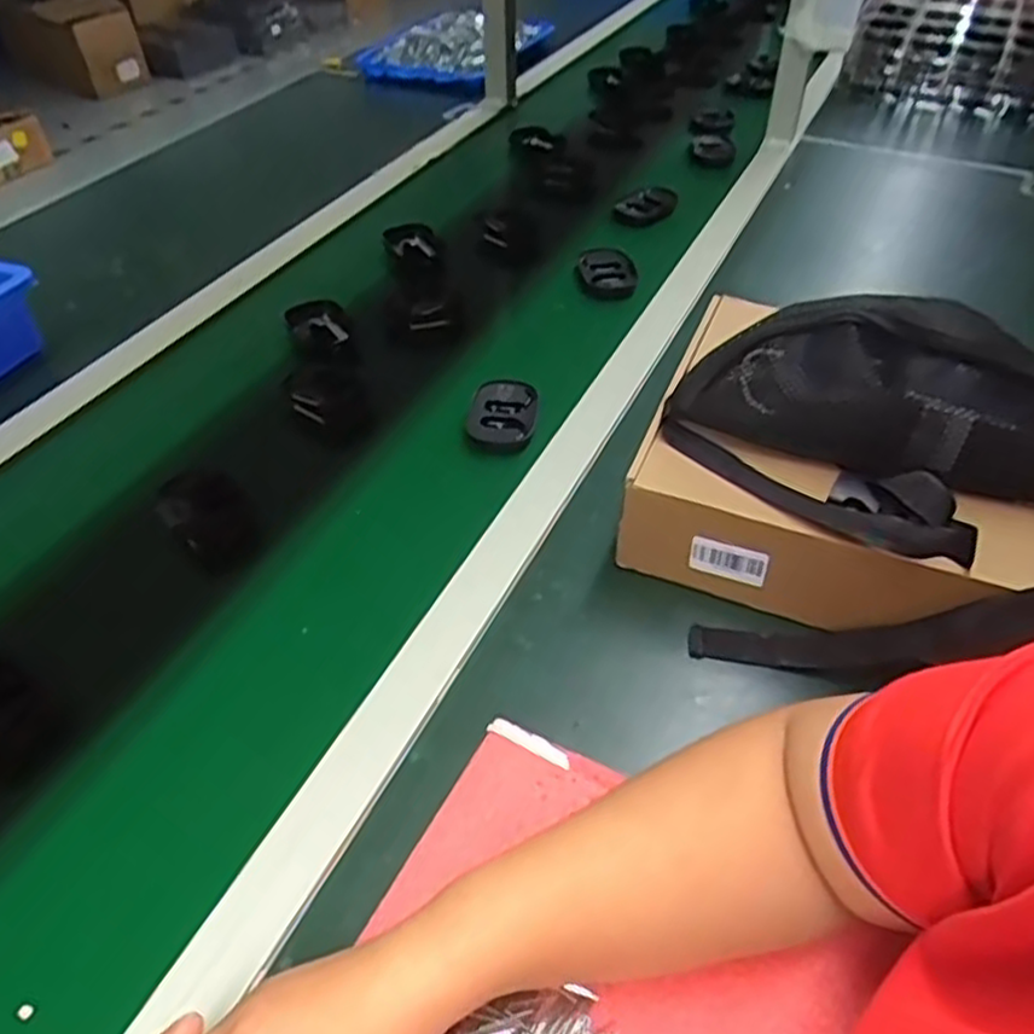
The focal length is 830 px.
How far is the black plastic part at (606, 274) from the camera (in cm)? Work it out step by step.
Edge pixels: (575, 273), (637, 273)
Real size ~ 6.8 cm
Size in the image = 637 - 575 = 62 px
Depth = focal length * real size / size in the image = 830 * 6.8 / 62 = 91.0 cm
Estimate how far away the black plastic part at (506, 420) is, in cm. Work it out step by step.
Edge pixels: (466, 416), (537, 416)
Real size ~ 6.2 cm
Size in the image = 537 - 466 = 71 px
Depth = focal length * real size / size in the image = 830 * 6.2 / 71 = 72.5 cm
